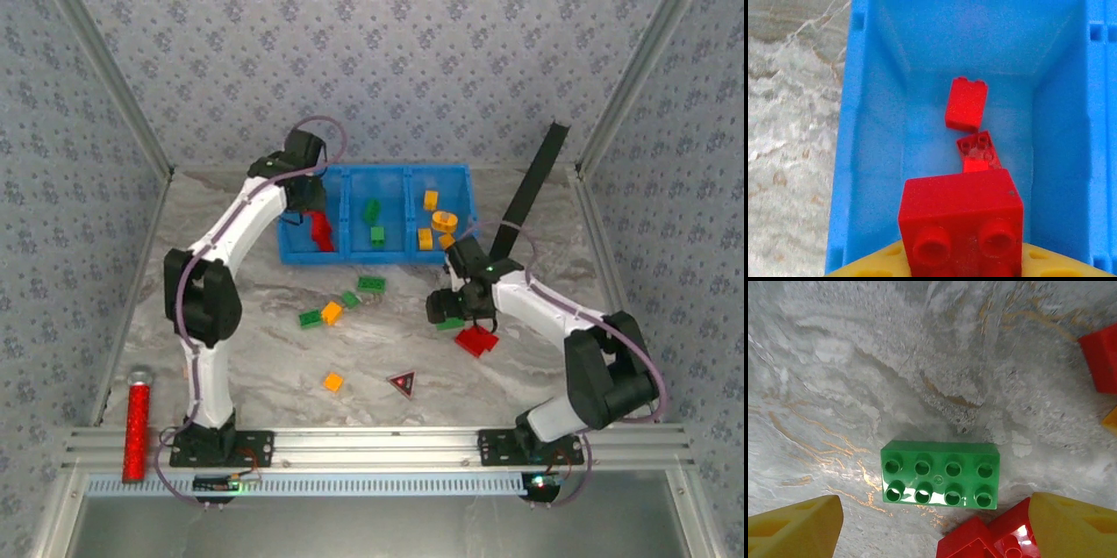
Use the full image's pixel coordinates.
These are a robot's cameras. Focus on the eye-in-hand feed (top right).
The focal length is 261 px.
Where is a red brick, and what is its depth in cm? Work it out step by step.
Pixel: (960, 226)
Edge pixels: (904, 244), (1021, 244)
Span in the image = 1021 - 904 = 117 px
Actual span: about 2.9 cm
Depth = focal length * actual span / span in the image = 261 * 2.9 / 117 = 6.5 cm
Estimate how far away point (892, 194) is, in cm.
22.6
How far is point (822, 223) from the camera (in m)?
0.247
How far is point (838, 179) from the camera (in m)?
0.144
